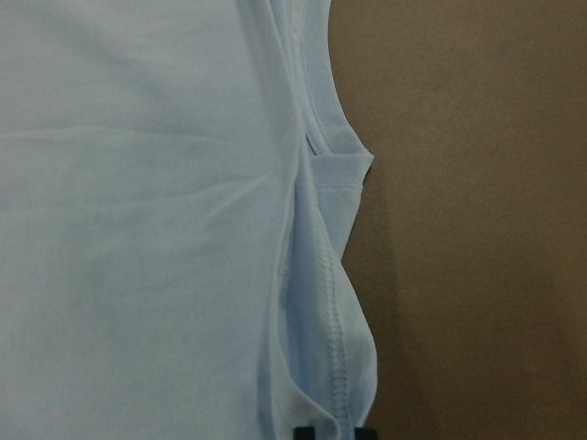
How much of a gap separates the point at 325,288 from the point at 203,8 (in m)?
0.216

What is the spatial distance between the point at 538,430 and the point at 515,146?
0.136m

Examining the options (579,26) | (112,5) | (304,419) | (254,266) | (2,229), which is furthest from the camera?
(112,5)

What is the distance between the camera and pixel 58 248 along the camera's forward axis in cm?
22.4

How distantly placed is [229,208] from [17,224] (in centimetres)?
11.3

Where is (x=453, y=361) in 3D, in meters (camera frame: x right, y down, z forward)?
(0.068, 0.060, 0.185)

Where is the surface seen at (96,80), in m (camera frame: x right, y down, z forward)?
(-0.123, -0.087, 0.274)

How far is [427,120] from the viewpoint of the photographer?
240 mm

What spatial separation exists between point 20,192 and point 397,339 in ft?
0.696

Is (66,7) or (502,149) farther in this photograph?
(66,7)

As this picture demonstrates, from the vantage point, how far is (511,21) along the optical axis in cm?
26.7

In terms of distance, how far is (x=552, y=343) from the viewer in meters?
0.185

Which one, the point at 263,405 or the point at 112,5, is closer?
the point at 263,405

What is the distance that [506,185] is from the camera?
0.719 feet

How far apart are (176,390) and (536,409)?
0.485 feet

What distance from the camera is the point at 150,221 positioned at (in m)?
0.225

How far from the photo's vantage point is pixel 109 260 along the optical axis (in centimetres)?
21.8

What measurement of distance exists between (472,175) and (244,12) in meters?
0.179

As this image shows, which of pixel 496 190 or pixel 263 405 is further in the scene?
pixel 496 190

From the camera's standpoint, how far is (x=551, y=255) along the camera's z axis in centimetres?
20.2

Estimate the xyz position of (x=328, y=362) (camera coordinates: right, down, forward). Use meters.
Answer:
(0.013, 0.055, 0.168)

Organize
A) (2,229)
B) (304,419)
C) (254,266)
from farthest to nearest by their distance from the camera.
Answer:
(2,229) → (254,266) → (304,419)

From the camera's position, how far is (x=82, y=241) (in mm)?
224
